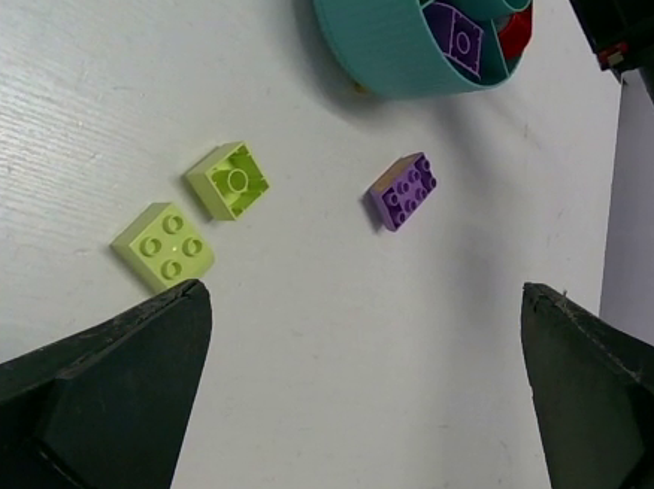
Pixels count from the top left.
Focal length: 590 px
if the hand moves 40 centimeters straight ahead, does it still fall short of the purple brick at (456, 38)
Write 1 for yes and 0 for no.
0

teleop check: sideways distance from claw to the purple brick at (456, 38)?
Probably 48 millimeters right.

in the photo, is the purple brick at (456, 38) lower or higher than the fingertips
The purple brick at (456, 38) is higher in the photo.

